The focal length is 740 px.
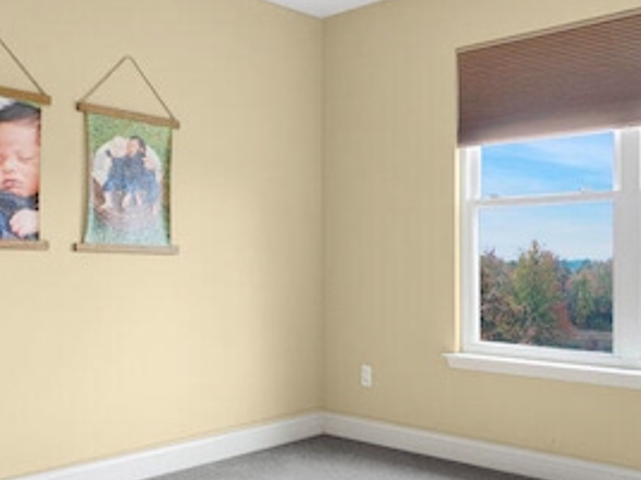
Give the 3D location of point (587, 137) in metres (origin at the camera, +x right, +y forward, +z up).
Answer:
(1.34, 3.60, 0.51)

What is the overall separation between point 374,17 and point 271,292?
174cm

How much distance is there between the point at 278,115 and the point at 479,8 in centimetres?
133

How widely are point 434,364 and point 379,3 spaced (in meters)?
2.13

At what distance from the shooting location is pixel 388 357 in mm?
4291

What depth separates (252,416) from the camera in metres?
4.27

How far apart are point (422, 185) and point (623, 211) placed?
3.76 ft

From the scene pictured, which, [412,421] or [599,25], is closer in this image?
[599,25]

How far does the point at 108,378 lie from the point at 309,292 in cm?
138

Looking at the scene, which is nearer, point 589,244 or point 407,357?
point 589,244

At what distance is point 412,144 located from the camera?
419 cm

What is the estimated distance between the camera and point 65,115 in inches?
138

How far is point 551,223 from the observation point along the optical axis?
12.2 feet

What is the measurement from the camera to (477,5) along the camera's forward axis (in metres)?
3.89

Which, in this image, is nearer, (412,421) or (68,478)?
(68,478)

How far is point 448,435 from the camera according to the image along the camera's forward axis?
398cm

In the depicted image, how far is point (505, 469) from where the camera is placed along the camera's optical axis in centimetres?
371

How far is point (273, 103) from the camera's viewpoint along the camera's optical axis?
14.5ft

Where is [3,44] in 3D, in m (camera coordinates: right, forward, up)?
(-1.36, 3.33, 0.85)

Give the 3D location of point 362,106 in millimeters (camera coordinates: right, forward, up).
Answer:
(264, 4461, 807)

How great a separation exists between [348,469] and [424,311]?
95 centimetres
